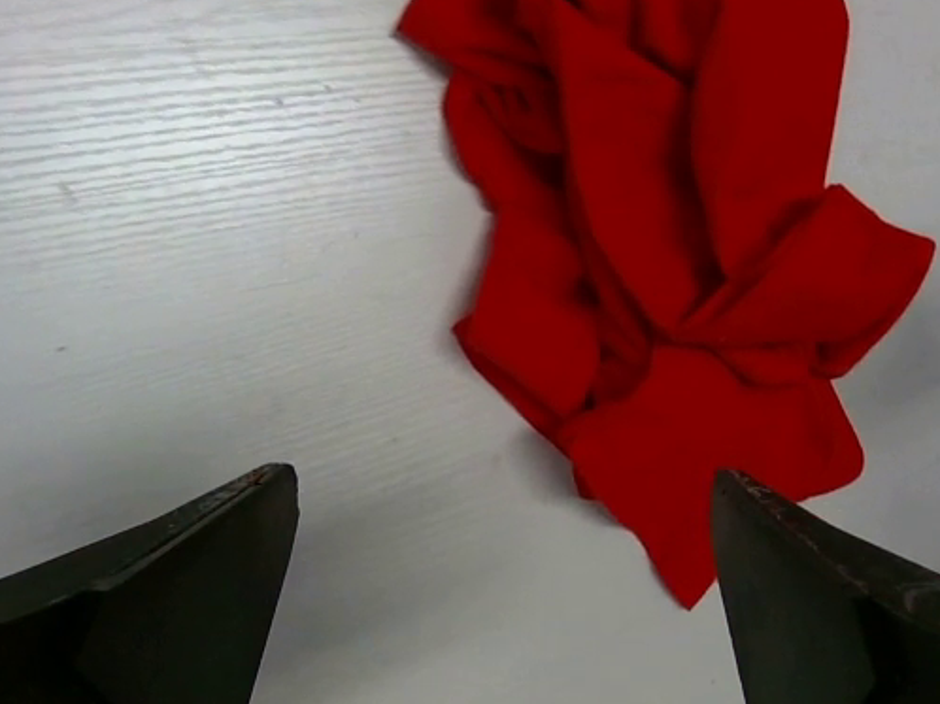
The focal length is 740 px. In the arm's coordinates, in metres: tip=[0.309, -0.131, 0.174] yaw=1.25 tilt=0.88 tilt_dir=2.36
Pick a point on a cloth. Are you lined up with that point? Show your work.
Cloth: pixel (680, 291)
Going straight down, the gripper lands at: (321, 399)
Error right in the picture ≈ 0.128 m
Error up in the picture ≈ 0.043 m
Picture right, in the arm's axes = (cos(yaw), sin(yaw)) = (cos(1.25), sin(1.25)) = (0.315, 0.949)
Picture up, in the arm's axes = (-sin(yaw), cos(yaw)) = (-0.949, 0.315)
Move = error right × picture right + error up × picture up = 0.128 × (0.315, 0.949) + 0.043 × (-0.949, 0.315) = (0.000, 0.135) m
Goal = tip + move = (0.309, -0.131) + (0.000, 0.135) = (0.309, 0.004) m
Distance to move = √(0.000² + 0.135²) = 0.135 m
Lined up (within 0.02 m)? 0.135 ≥ 0.02, so no
